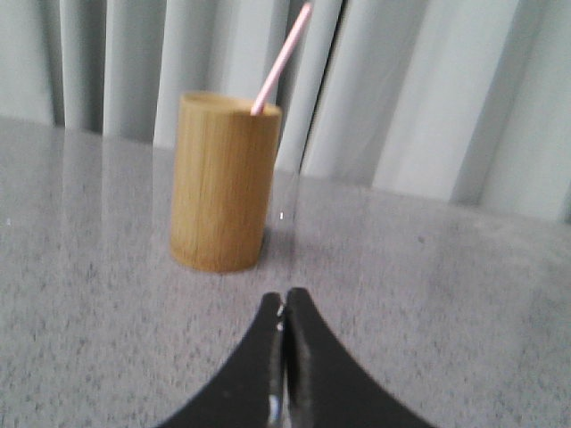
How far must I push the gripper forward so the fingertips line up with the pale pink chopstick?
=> 313 millimetres
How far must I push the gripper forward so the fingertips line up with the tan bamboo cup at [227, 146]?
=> 212 millimetres
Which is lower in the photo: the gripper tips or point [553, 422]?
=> point [553, 422]
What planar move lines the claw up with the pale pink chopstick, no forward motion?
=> right: 10 millimetres, up: 83 millimetres
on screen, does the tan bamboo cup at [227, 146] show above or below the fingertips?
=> above
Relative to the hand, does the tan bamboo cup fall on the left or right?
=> left
